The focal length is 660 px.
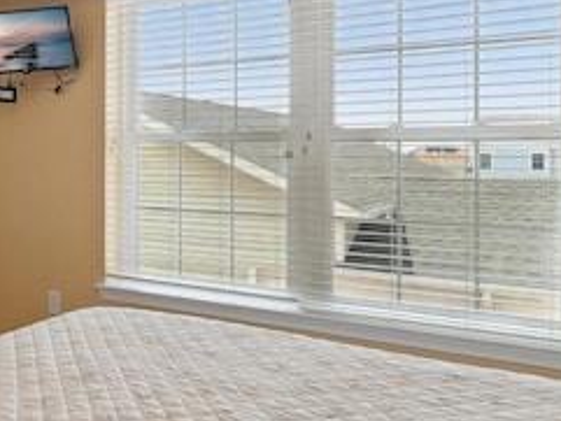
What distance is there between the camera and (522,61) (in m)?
2.57

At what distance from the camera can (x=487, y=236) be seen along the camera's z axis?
2.69 m

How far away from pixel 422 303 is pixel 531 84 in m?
0.91

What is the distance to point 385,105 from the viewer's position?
2778mm

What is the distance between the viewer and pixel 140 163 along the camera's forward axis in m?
3.28

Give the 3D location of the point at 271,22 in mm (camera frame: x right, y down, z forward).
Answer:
(-53, -848, 2937)

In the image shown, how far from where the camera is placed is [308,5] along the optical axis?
2844 millimetres

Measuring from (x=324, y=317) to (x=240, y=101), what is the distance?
1.01 metres

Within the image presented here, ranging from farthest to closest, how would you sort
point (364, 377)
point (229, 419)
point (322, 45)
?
1. point (322, 45)
2. point (364, 377)
3. point (229, 419)

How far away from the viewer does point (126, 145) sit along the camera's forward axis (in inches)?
129

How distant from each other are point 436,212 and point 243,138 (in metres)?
0.88

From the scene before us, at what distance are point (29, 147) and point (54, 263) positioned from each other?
25.4 inches

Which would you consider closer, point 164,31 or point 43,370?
point 43,370

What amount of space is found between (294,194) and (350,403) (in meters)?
1.55

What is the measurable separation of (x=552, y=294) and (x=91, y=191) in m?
2.03

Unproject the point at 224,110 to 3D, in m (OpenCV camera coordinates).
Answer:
(-0.27, -0.47, 3.08)

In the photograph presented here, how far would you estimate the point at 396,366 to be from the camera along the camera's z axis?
1762mm

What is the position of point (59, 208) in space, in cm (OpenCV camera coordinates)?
(-117, -1, 336)

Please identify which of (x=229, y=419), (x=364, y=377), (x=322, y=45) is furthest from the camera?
(x=322, y=45)

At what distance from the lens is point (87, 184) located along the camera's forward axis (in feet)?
10.8

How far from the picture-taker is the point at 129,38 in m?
3.21

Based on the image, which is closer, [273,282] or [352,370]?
[352,370]
